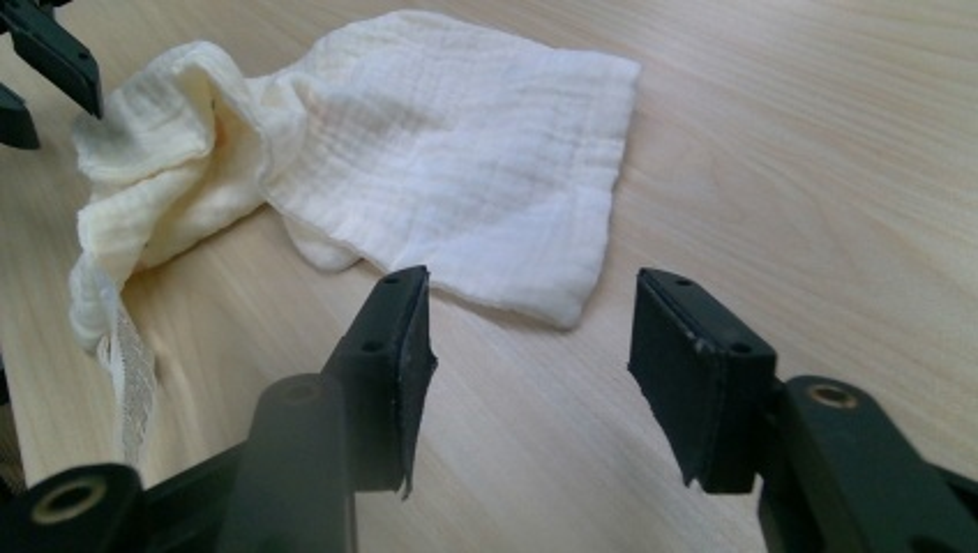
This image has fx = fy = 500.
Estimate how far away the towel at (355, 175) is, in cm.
20.2
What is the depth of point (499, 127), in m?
0.214
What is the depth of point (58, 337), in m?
0.194
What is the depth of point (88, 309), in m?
0.180
